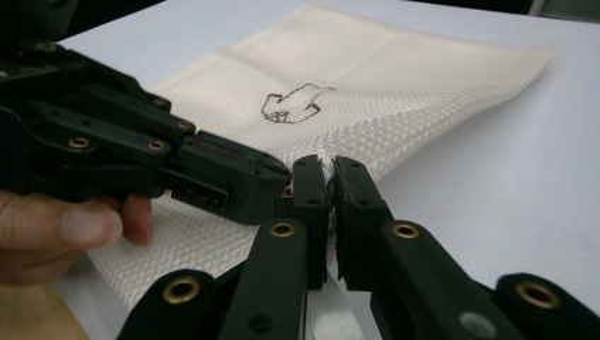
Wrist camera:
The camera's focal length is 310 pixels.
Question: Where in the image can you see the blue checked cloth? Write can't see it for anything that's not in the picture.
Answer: can't see it

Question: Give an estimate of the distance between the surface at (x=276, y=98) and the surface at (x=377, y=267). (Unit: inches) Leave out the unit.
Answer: 9.2

